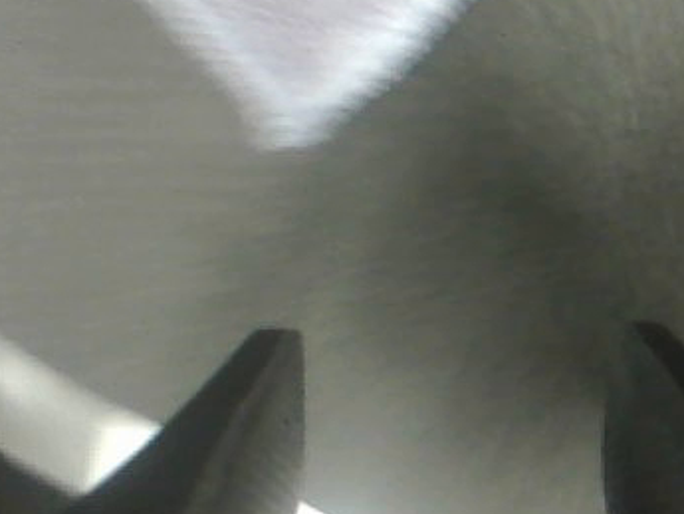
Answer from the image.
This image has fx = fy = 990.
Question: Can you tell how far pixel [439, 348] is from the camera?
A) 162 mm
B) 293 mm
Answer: A

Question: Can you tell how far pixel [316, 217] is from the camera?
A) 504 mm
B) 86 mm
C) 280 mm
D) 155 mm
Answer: D

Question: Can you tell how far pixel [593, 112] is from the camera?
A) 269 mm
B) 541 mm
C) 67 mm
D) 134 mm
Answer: D

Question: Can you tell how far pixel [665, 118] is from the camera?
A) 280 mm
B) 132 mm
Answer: B

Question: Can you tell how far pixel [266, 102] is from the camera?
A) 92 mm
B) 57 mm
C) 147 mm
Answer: C

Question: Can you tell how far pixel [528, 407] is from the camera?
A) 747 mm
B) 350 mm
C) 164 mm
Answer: C

